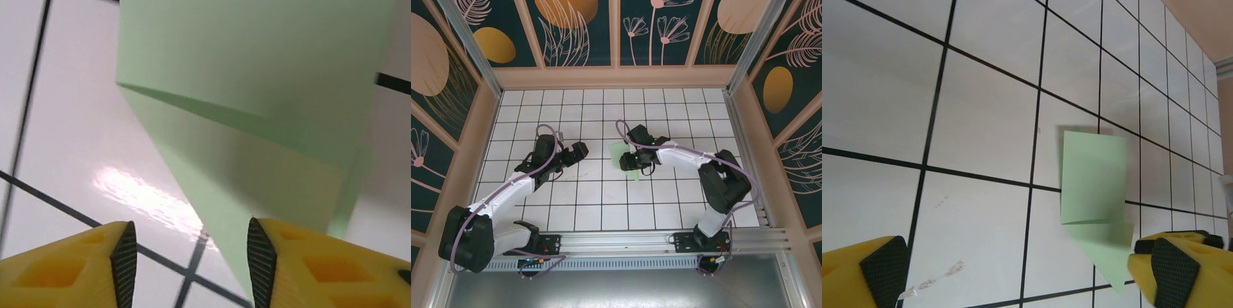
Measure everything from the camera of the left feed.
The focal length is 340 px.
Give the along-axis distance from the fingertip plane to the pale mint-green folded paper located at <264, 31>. The forward offset of the pale mint-green folded paper located at <264, 31> from the gripper's fingertips along the approach axis is 0.054m.
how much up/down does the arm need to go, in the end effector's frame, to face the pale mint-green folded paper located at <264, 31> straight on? The gripper-frame vertical offset from the gripper line to the pale mint-green folded paper located at <264, 31> comes out to 0.044m up.
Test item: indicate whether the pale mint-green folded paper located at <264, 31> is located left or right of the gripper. To bring the tool in line with the pale mint-green folded paper located at <264, 31>, nudge it right.
